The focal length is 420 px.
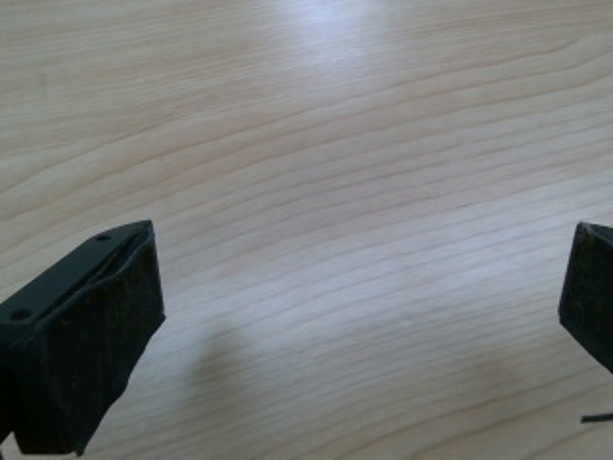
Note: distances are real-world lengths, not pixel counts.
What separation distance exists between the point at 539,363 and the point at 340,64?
0.12 meters

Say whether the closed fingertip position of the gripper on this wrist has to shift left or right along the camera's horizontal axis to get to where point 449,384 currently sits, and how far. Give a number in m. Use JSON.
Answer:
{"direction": "right", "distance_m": 0.024}

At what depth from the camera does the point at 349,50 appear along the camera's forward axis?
163mm

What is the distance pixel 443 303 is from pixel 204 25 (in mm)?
146

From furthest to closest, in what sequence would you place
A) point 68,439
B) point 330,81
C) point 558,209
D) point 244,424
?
point 330,81
point 558,209
point 244,424
point 68,439

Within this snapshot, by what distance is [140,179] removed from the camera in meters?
0.14

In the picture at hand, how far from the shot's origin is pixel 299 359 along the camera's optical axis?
0.11 meters

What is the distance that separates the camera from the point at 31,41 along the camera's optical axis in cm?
17.6

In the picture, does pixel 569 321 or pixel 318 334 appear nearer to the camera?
pixel 569 321

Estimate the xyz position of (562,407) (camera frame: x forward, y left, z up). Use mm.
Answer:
(102, -65, -45)

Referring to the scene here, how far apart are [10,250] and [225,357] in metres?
0.08

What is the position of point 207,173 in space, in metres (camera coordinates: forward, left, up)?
(0.140, 0.033, 0.019)

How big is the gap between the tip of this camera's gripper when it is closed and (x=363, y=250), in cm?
1.5

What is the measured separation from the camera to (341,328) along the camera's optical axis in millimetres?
115

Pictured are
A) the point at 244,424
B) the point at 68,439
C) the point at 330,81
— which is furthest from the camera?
the point at 330,81

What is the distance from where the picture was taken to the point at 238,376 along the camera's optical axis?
111mm

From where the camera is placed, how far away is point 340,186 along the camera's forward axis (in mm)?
135

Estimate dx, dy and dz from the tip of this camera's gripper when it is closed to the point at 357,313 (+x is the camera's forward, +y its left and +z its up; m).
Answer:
(0.005, -0.001, -0.021)

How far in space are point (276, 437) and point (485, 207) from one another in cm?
9.0

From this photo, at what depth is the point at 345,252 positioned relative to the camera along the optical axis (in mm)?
125

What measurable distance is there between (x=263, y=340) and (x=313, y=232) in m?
0.04

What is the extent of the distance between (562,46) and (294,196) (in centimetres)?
12.2

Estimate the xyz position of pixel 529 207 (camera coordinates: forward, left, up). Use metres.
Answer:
(0.128, -0.070, 0.007)

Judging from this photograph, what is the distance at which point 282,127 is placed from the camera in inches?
5.81

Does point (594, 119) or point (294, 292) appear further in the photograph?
point (594, 119)

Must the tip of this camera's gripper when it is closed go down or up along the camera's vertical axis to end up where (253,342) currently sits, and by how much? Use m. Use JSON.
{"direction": "down", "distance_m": 0.029}
